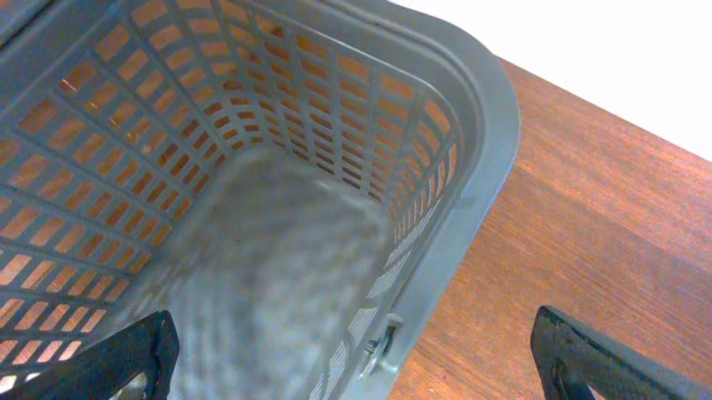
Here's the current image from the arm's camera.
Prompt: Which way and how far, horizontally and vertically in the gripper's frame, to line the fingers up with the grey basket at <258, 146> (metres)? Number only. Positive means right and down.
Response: [-0.128, 0.069]

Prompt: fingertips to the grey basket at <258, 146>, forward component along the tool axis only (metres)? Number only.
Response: 0.377

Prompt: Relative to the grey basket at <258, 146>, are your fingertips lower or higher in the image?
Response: lower

